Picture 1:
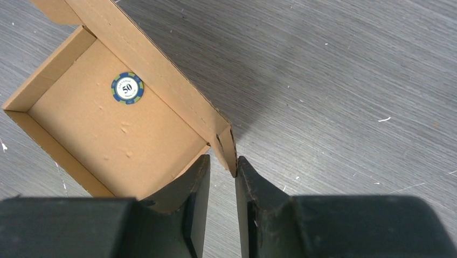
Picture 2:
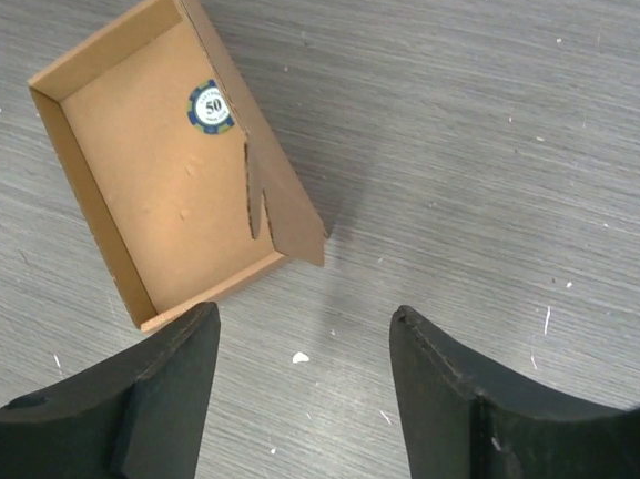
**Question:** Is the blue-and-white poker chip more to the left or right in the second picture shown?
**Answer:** left

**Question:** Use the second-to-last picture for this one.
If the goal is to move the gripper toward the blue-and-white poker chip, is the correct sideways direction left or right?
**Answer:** left

